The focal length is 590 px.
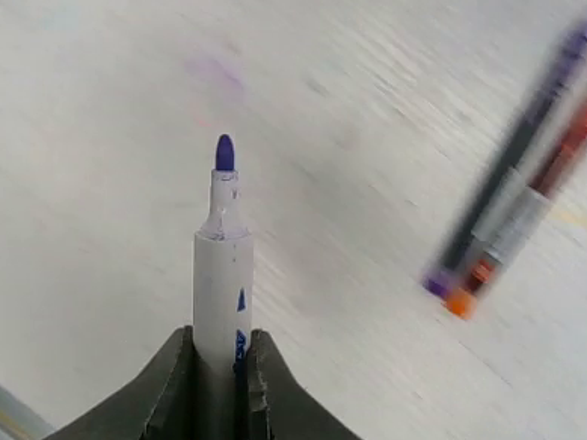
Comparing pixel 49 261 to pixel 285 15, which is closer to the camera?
pixel 285 15

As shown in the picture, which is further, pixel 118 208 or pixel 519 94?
pixel 118 208

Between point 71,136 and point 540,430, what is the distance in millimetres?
245

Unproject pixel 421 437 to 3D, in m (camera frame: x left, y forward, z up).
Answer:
(-0.059, 0.266, -0.100)

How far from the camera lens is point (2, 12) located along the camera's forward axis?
0.254m

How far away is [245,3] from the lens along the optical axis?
0.805 ft

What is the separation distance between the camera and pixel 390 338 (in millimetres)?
261

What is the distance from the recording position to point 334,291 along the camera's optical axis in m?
0.260

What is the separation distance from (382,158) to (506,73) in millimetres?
56

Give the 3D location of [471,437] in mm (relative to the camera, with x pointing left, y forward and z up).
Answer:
(-80, 264, -98)

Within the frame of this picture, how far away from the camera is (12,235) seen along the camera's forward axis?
269mm

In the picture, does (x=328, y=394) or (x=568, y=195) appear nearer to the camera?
(x=568, y=195)

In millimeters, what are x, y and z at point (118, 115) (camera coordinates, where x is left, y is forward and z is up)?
(76, 256, 45)

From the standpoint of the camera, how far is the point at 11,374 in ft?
0.919

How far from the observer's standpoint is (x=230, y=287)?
118mm

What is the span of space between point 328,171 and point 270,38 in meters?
0.058

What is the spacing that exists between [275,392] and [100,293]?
0.624 feet

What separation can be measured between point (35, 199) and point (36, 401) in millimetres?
102

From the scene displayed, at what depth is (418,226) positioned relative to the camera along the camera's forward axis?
0.253 m

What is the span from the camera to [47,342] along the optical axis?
0.903 feet
